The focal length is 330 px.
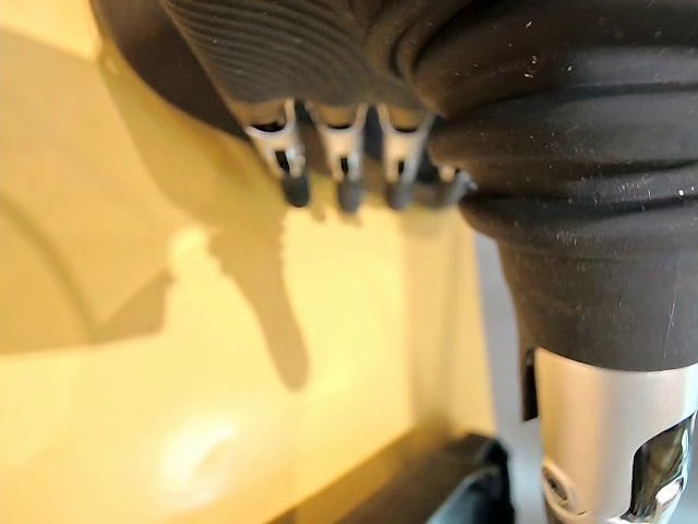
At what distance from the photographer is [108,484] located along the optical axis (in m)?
0.103

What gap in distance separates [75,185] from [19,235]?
21mm

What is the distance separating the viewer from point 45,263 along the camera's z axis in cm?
9.7

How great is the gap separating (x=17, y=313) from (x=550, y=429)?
13.5 centimetres

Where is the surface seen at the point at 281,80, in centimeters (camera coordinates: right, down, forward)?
(-2.0, -5.0, 8.7)

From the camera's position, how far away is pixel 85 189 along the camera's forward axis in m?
0.105

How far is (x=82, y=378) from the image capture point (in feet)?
0.330

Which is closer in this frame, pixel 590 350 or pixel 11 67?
pixel 590 350

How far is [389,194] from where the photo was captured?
0.555 ft

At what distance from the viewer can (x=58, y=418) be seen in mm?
96

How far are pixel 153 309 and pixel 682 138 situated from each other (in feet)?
0.456

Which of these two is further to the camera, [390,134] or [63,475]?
[390,134]

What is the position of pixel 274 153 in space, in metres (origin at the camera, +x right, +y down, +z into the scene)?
(-0.033, -0.047, 0.131)

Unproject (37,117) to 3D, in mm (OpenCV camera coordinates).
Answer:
(-95, -46, 98)

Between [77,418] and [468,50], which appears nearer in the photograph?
[468,50]

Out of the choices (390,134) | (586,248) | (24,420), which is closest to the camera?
(586,248)

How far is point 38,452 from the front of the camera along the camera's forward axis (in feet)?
0.301

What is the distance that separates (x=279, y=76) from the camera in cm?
8.6

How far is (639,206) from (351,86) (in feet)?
0.234

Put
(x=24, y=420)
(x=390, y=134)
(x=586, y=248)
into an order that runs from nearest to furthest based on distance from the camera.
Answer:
(x=586, y=248) < (x=24, y=420) < (x=390, y=134)

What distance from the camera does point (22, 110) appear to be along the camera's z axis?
0.312 ft

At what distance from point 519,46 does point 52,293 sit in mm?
129

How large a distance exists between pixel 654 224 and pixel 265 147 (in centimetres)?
12.2
